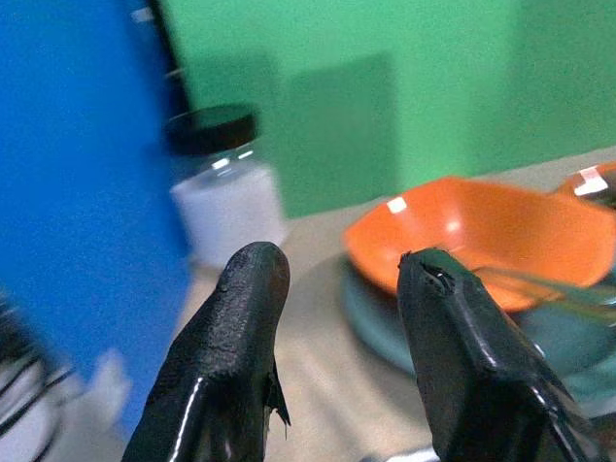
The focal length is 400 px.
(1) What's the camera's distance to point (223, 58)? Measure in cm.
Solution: 42.1 centimetres
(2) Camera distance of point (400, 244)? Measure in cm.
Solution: 37.5 centimetres
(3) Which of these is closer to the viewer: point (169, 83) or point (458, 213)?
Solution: point (458, 213)
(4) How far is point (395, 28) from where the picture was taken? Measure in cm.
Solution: 43.9 centimetres
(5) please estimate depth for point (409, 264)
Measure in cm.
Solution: 9.3 centimetres
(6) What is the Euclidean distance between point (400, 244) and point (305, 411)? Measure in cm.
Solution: 17.8 centimetres
